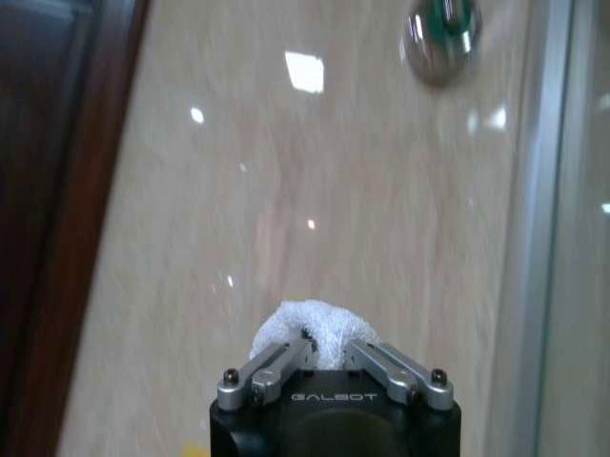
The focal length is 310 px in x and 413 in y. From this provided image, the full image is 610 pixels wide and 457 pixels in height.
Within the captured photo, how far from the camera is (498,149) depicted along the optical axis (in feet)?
1.160

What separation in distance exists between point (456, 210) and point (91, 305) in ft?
1.446

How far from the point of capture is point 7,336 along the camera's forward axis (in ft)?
1.143

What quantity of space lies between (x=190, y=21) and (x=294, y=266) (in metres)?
0.279

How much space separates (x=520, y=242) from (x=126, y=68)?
496 millimetres

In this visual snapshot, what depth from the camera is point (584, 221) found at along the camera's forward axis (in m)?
0.308

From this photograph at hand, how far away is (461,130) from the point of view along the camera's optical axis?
1.179 ft

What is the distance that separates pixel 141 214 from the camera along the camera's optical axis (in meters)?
0.382

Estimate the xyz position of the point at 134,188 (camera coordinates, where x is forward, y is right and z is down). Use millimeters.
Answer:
(386, -219, -41)

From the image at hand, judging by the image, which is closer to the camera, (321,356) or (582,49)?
(321,356)

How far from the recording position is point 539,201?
325 mm

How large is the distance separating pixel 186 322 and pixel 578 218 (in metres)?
0.426

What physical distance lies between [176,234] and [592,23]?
0.495 m

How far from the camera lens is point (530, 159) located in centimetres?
33.8

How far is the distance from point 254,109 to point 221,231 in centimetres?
12.0

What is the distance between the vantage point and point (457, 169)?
0.355 meters

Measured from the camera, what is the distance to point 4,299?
13.39 inches

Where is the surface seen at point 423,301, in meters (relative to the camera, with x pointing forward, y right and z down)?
(0.343, 0.126, 0.057)

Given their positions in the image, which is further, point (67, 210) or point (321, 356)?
point (67, 210)

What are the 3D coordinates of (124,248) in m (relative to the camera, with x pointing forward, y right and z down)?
(0.379, -0.229, 0.015)

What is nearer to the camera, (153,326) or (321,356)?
(321,356)
